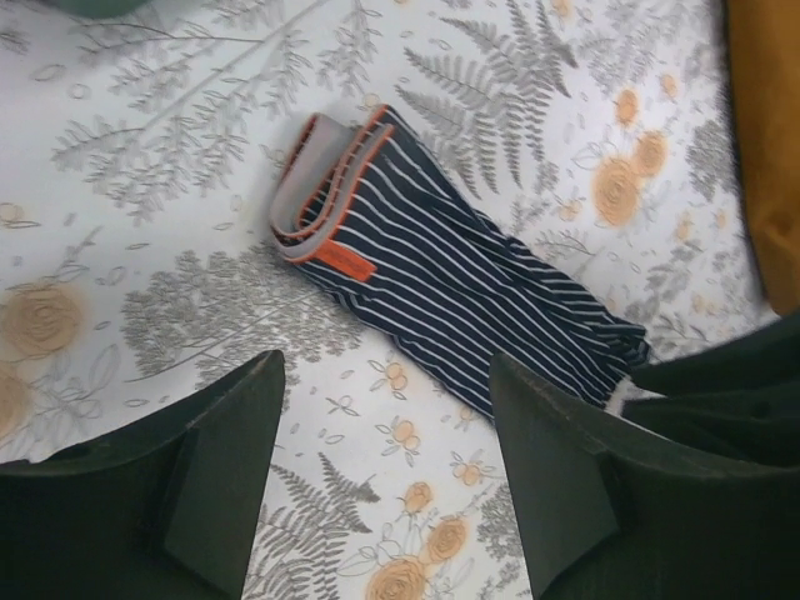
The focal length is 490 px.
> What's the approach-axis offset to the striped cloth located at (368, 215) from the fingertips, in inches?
3.4in
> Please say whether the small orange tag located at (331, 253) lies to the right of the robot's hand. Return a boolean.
False
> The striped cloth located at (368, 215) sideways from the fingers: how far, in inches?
Left 0.4in
